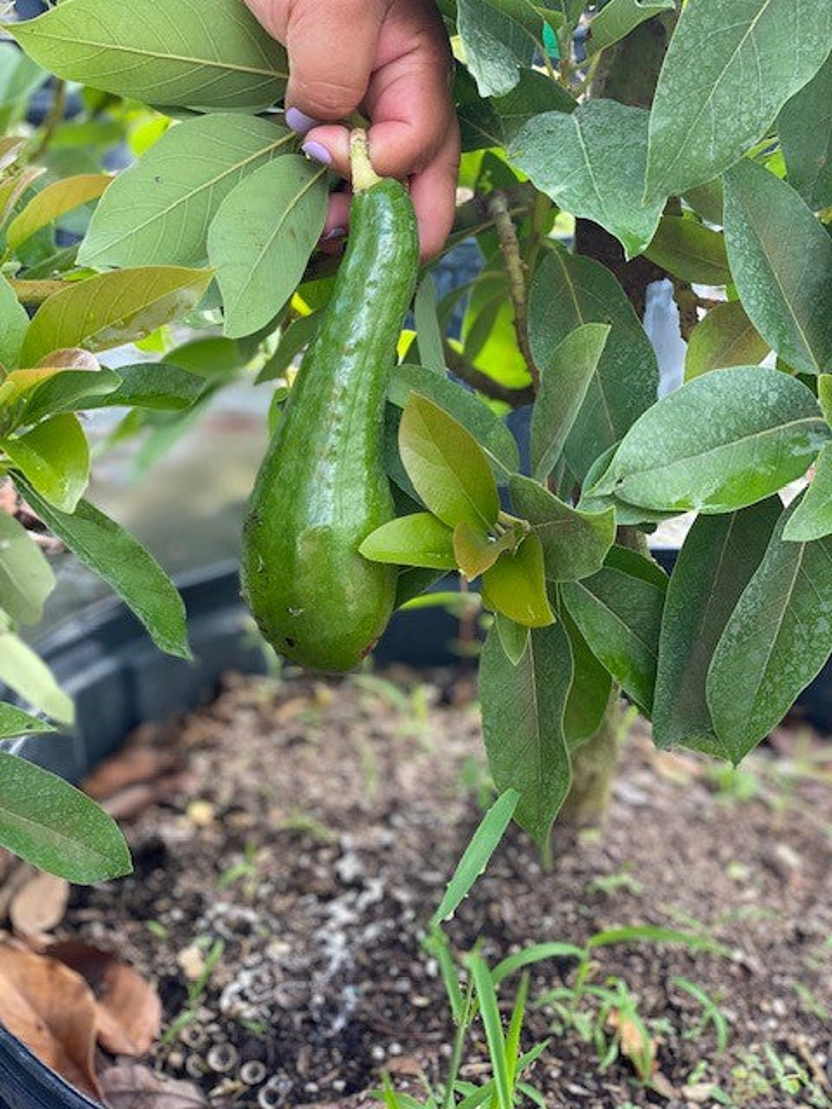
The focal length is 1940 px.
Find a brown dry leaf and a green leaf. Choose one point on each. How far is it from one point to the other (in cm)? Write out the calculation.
Brown dry leaf: pixel (115, 998), depth ≈ 142.6 cm
Green leaf: pixel (702, 619), depth ≈ 112.7 cm
Offset across the image ≈ 48.5 cm
Depth offset = 142.6 − 112.7 = 29.9 cm
Total distance = √(offset across the image² + depth offset²) = √(48.5² + 29.9²) = 57.0 cm
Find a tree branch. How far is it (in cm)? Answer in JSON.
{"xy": [513, 278], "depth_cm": 120.7}
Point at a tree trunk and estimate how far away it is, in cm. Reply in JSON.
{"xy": [631, 276], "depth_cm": 127.9}
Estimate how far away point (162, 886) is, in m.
1.634
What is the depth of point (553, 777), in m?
1.154
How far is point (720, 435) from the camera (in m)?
1.050
